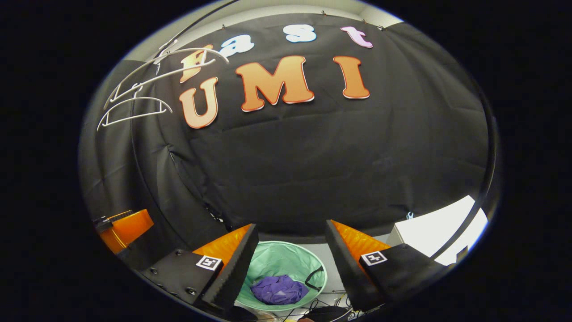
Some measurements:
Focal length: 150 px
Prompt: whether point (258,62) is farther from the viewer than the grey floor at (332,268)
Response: No.

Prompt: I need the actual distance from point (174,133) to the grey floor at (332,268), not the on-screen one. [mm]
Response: 1566mm.

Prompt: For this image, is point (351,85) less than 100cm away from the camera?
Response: Yes.

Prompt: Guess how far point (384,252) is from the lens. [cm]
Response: 6.3cm.

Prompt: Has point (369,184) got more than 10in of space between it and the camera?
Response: Yes.

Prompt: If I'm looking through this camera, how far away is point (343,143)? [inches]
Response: 27.2in.

